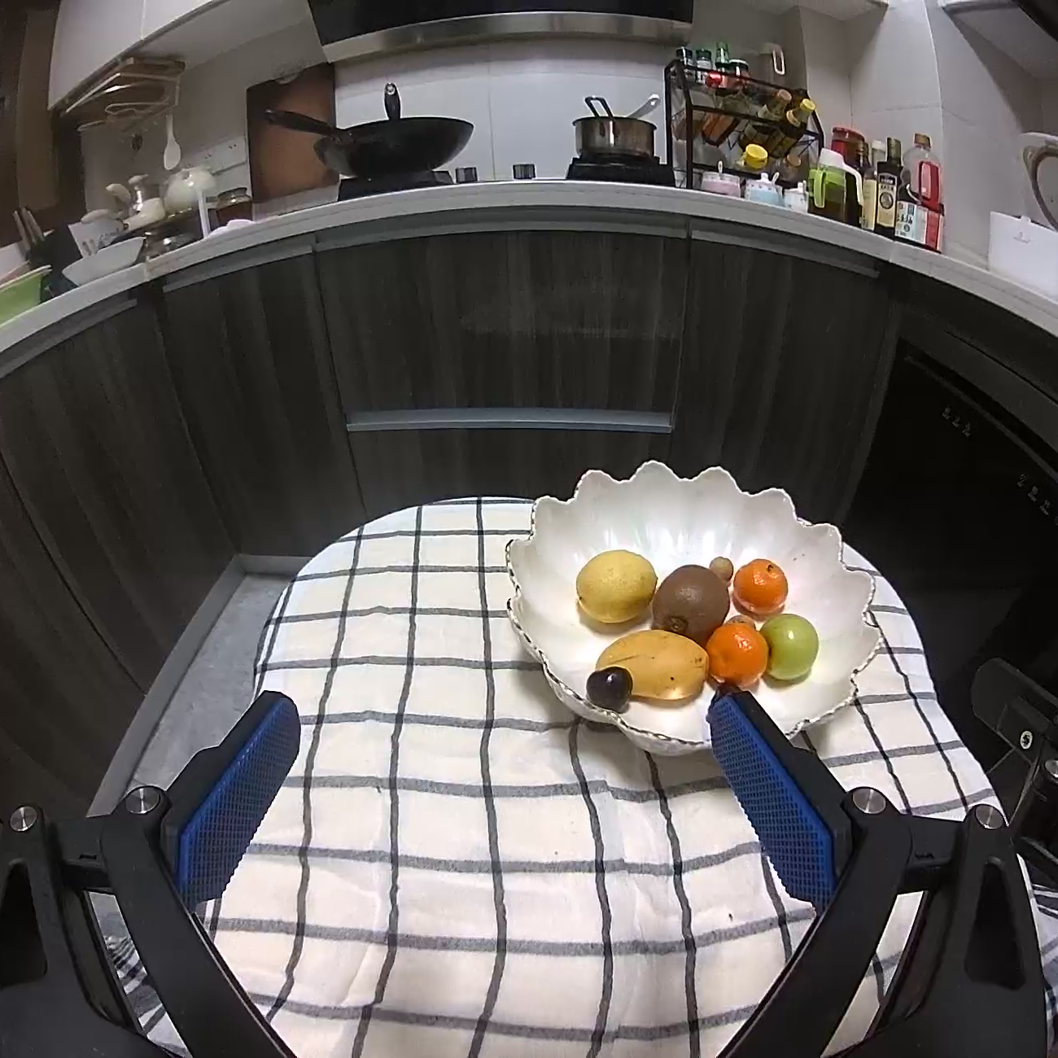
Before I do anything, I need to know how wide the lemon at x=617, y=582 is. approx. 6.0 cm
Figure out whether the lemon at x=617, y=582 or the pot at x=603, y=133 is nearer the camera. the lemon
